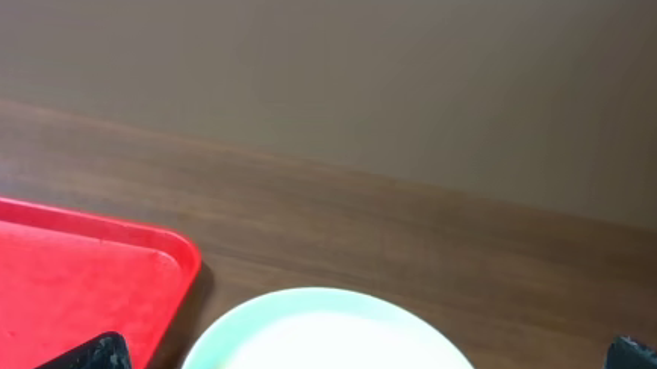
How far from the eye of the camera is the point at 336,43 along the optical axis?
1.795 ft

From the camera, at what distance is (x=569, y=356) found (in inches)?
14.65

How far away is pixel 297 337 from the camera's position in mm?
334

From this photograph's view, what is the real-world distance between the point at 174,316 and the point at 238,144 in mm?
308

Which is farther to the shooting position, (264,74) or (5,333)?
(264,74)

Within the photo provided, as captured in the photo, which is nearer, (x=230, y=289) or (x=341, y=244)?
(x=230, y=289)

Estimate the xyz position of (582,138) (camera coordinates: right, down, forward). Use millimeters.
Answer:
(299, -54, 555)

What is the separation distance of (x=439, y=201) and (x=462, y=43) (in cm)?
18.3

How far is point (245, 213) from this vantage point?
19.12 inches

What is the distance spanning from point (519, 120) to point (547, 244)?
0.146 m

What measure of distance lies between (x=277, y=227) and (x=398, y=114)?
20.6 centimetres

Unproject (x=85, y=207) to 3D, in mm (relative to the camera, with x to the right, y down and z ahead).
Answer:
(-215, 21, 453)

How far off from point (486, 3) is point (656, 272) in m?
0.345

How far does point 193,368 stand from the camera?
0.953ft

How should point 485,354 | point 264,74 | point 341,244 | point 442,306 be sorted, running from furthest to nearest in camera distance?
point 264,74 > point 341,244 > point 442,306 > point 485,354

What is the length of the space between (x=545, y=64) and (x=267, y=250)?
0.361 m

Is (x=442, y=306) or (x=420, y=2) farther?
(x=420, y=2)

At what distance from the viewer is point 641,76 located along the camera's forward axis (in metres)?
0.515

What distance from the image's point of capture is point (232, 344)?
316mm

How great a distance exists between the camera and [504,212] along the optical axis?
0.575 metres

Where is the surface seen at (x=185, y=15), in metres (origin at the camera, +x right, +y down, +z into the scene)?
(-0.158, -0.188, 0.557)

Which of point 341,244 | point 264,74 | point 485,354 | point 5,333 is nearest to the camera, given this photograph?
point 5,333

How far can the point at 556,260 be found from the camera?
19.51 inches
